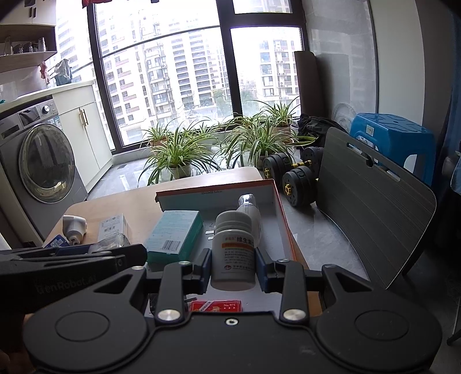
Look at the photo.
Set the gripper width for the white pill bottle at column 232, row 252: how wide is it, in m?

Approx. 0.026 meters

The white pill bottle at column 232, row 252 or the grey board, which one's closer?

The white pill bottle

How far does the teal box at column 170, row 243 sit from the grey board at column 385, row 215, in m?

Approx. 0.588 meters

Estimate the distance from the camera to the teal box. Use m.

Approx. 0.297 meters

